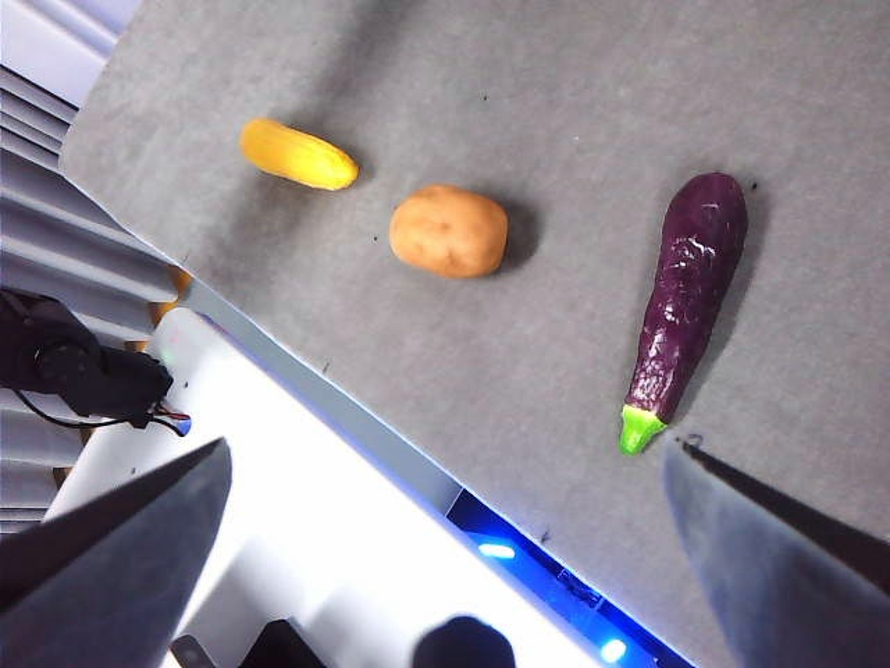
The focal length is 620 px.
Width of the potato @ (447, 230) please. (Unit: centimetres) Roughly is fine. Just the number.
6
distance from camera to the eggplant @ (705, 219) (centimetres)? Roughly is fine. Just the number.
35
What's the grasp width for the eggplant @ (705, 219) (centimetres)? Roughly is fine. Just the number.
4
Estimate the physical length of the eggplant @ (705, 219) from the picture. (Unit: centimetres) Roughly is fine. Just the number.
15
